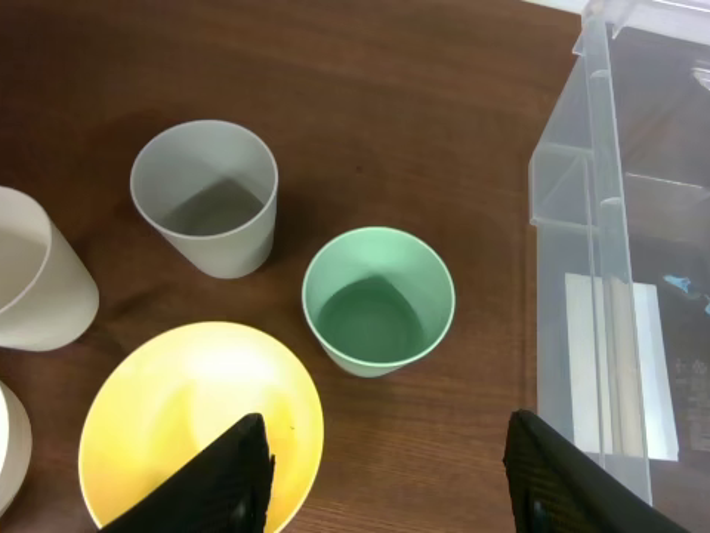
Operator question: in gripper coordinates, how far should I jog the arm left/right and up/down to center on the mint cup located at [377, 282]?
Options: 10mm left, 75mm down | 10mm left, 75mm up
10mm left, 75mm down

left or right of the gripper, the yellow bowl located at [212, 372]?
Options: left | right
left

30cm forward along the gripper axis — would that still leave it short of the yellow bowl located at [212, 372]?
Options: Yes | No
No

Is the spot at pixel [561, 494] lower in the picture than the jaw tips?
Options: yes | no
yes

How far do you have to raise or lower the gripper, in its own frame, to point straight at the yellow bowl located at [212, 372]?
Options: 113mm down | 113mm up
113mm down

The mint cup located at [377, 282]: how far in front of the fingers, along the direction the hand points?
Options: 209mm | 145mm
209mm

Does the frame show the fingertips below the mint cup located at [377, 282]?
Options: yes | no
yes

